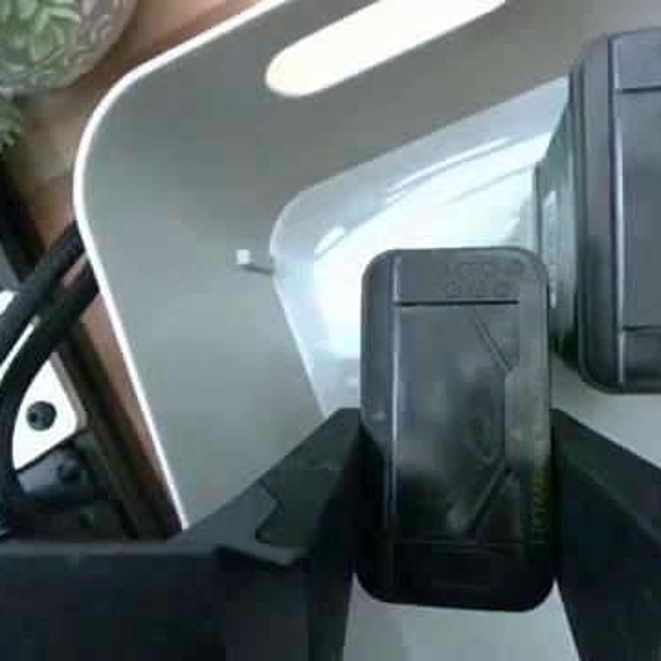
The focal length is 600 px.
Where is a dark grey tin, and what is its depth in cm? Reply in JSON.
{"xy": [456, 432], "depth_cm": 9.3}
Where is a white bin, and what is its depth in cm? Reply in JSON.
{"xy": [208, 219], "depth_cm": 15.8}
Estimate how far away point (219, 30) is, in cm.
11.1
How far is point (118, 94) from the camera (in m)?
0.111
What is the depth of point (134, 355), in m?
0.114
